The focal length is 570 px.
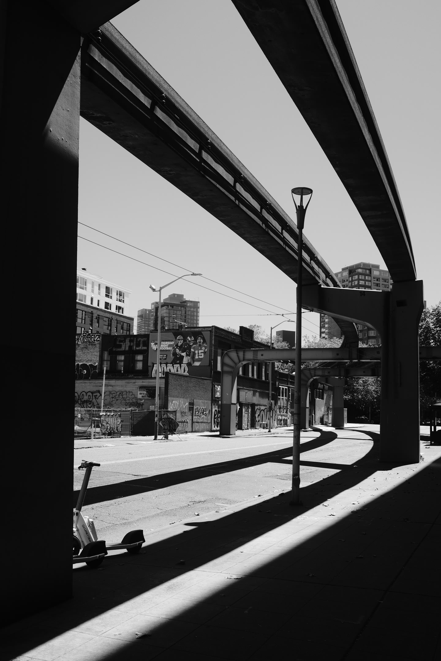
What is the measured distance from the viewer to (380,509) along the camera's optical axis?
10.5 metres

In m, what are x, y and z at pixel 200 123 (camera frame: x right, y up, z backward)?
(-0.44, 4.47, -12.32)

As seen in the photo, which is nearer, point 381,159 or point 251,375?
point 381,159

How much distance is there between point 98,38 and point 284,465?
14.7 metres

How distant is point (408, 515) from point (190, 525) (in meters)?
3.77

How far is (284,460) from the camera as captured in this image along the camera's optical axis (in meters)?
21.8

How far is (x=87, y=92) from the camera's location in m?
9.95

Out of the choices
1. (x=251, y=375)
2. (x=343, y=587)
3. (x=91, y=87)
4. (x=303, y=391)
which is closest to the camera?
(x=343, y=587)

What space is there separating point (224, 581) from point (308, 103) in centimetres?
751

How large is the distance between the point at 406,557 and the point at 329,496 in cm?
541

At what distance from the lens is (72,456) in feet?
17.6

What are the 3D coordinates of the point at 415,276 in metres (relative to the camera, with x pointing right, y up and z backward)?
(6.91, 1.92, -20.31)

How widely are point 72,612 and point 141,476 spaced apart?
1088 centimetres

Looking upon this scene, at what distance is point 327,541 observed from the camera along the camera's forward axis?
7.59m

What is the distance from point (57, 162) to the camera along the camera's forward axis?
530cm

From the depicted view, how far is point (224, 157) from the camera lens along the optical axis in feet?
44.5

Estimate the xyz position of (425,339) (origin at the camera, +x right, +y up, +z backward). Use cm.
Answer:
(1609, -71, -4488)

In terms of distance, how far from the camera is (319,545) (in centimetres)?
734

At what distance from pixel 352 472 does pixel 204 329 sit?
3976 centimetres

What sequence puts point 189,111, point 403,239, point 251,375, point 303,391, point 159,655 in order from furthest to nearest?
point 251,375 > point 303,391 > point 403,239 > point 189,111 > point 159,655

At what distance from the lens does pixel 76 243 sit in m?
5.45

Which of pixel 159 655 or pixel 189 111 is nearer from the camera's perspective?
pixel 159 655

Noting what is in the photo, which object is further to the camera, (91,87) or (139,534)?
(91,87)
